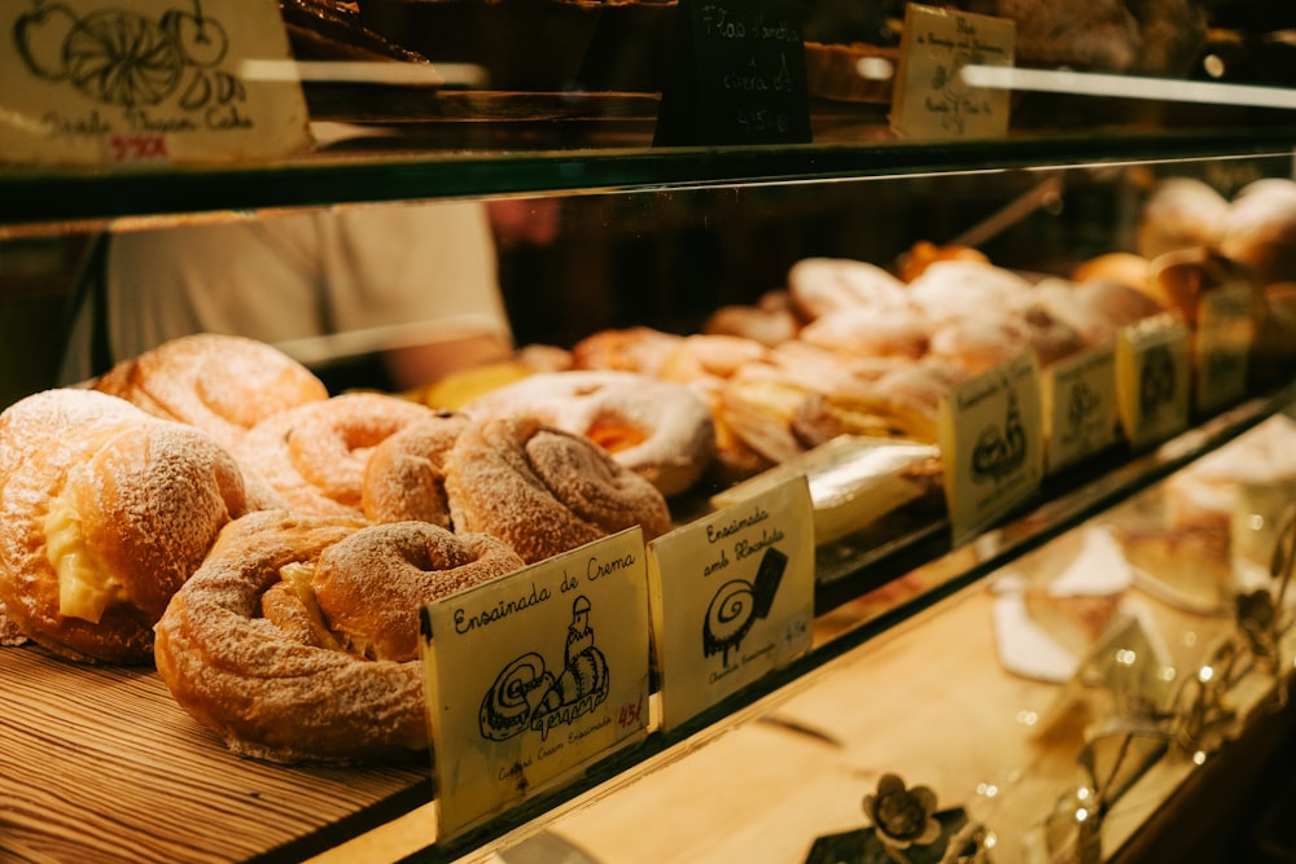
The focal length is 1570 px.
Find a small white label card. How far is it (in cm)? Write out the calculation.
Location: (535, 675)
Edge pixels: (439, 825), (642, 533)
Apparent span = √((642 - 439)² + (825 - 533)²) = 356 px
Real span ≈ 11.2 cm
Distance = focal length · real span / apparent span = 1570 · 11.2 / 356 = 49.4 cm
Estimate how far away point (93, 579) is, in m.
0.532
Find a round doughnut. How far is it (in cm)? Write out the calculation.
Location: (315, 632)
Edge pixels: (170, 689), (512, 555)
Apparent span = √((512 - 170)² + (689 - 555)²) = 367 px
Real span ≈ 11.8 cm
Distance = focal length · real span / apparent span = 1570 · 11.8 / 367 = 50.5 cm
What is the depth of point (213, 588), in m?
0.505
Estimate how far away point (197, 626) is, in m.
0.494
